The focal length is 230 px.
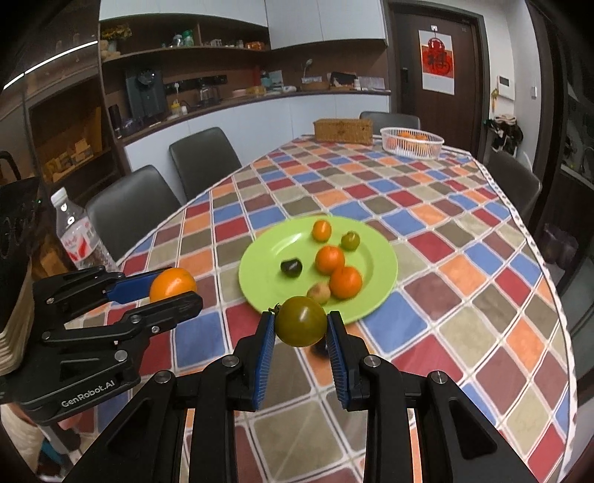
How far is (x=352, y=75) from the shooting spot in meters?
1.573

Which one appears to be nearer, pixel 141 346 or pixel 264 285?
pixel 141 346

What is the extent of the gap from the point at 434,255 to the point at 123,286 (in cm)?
39.3

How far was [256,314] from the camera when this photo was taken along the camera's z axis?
0.277 metres

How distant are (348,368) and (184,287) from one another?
0.372 ft

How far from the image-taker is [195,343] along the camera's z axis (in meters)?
0.248

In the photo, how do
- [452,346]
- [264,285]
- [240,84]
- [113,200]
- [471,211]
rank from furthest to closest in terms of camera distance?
[240,84], [113,200], [471,211], [264,285], [452,346]

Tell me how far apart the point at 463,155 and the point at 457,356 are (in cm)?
99.3

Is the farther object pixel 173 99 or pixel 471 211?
pixel 173 99

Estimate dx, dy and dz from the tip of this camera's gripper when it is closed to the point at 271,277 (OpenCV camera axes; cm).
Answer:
(-4.1, -0.7, 18.7)

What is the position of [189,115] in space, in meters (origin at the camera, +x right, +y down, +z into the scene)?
(-0.594, -0.749, 0.946)

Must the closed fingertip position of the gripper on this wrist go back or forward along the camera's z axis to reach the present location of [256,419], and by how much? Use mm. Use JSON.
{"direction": "forward", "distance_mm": 48}

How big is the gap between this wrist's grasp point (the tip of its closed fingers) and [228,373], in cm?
6.6

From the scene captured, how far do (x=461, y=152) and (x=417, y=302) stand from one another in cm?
99.7

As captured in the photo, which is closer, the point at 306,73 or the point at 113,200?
the point at 113,200

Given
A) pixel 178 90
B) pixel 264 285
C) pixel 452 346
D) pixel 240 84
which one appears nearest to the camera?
pixel 452 346

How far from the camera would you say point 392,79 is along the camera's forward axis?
4.879ft

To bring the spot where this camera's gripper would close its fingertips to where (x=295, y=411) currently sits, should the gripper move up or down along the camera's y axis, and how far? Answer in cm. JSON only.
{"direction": "down", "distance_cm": 11.2}

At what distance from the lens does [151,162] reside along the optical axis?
0.836 metres

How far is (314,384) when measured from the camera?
0.203 meters

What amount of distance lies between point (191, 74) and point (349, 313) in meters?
1.918

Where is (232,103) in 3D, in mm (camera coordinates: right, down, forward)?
(-441, -994, 1203)

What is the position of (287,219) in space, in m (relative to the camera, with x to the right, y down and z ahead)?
(-0.025, -0.071, 0.440)

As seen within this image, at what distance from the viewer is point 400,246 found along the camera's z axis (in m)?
0.347

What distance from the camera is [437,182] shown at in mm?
532

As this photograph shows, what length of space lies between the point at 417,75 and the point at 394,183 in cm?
200.3

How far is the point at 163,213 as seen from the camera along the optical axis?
0.797 m
